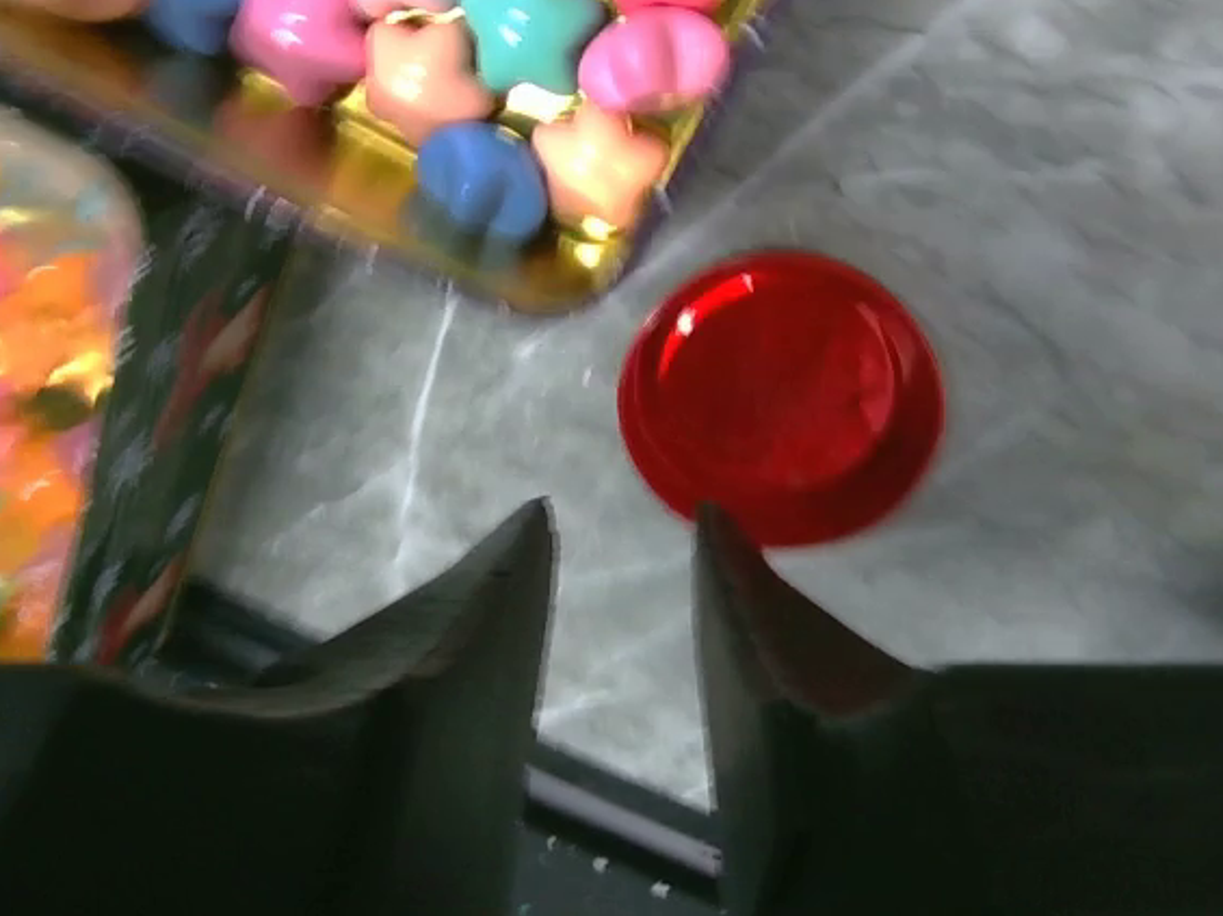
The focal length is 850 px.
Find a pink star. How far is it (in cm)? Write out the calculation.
Position in the image: (295, 31)
Edges: (230, 35), (364, 35)
Apparent size = 364 - 230 = 134 px
Actual size ≈ 2.4 cm
Depth = focal length × actual size / apparent size = 850 × 2.4 / 134 = 15.2 cm
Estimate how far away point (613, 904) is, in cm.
26.7
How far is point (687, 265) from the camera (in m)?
0.17
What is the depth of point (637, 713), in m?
0.23
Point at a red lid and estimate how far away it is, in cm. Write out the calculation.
Position in the image: (780, 388)
Edges: (635, 343), (934, 451)
Apparent size = √((934 - 635)² + (451 - 343)²) = 318 px
Actual size ≈ 6.6 cm
Depth = focal length × actual size / apparent size = 850 × 6.6 / 318 = 17.6 cm
